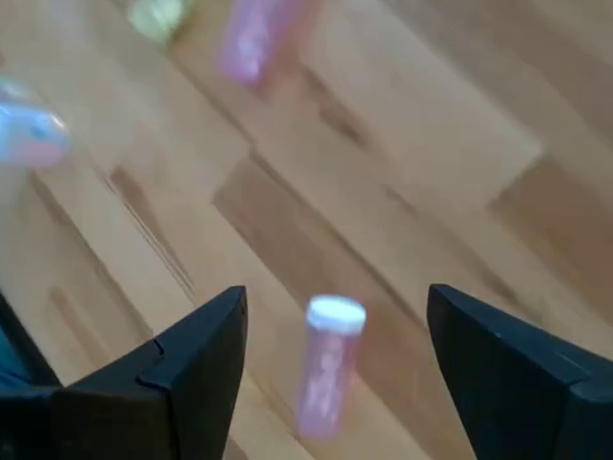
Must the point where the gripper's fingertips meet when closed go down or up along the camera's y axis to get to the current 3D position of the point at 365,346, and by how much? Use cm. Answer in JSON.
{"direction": "down", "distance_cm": 4.0}

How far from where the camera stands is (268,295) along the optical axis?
225 mm

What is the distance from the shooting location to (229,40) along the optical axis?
220 millimetres

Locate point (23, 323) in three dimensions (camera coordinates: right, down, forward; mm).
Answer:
(-210, 70, 304)

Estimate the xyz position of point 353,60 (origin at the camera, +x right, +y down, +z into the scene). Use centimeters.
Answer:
(2.2, -8.1, 19.7)

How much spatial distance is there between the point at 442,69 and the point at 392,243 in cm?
8.1

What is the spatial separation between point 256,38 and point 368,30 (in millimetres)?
59

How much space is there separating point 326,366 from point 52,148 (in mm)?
218

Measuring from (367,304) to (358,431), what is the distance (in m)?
0.067

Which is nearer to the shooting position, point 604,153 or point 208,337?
point 208,337

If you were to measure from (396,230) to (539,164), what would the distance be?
0.066m

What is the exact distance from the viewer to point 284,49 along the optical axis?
0.210 m

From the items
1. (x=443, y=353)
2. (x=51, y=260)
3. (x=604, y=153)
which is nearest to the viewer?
(x=443, y=353)

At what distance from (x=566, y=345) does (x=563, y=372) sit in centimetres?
1.2

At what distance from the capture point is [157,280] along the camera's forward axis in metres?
0.254

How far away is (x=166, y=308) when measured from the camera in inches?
9.97

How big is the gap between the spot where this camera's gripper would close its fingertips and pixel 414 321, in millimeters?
100

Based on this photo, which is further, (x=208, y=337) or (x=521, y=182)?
(x=521, y=182)

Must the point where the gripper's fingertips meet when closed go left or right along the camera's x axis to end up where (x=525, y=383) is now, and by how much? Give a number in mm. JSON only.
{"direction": "right", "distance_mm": 25}

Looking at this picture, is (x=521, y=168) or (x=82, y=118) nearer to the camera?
(x=521, y=168)

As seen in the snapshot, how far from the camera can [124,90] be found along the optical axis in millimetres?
250

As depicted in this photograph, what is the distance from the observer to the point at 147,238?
0.254 metres

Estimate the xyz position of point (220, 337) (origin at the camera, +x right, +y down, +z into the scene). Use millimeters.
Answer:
(-17, 21, 79)

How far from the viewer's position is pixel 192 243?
0.792 feet

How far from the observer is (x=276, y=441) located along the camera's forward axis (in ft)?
0.760

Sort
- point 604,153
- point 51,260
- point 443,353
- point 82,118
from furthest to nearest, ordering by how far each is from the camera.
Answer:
point 51,260 > point 82,118 > point 604,153 > point 443,353

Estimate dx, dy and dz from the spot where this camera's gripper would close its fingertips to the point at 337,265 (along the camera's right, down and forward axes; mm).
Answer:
(6, -1, 100)
